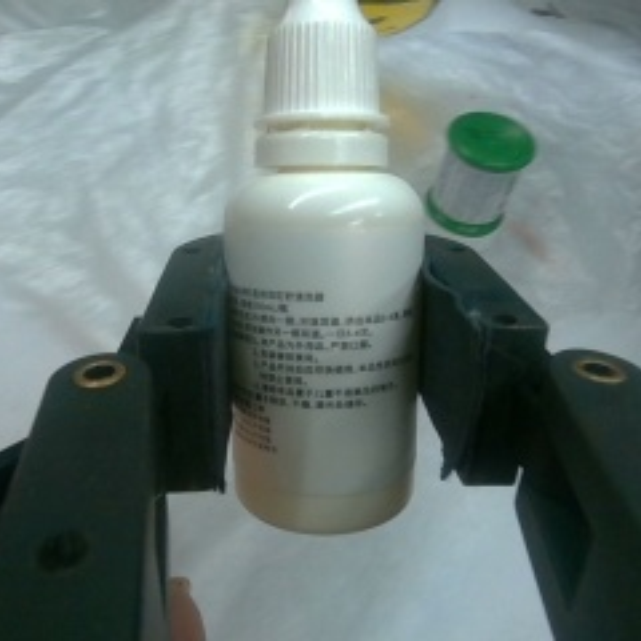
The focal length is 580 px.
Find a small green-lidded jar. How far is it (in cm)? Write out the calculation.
Pixel: (490, 153)
Endpoints: (449, 227), (504, 117)
Apparent span = √((504 − 449)² + (227 − 117)²) = 123 px
Physical span ≈ 5.4 cm
Distance from the camera = focal length × physical span / apparent span = 580 × 5.4 / 123 = 25.5 cm
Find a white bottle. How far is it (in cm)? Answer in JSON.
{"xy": [324, 217], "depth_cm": 7.8}
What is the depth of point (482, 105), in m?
0.36
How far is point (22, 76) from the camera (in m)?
0.34
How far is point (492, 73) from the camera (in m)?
0.39
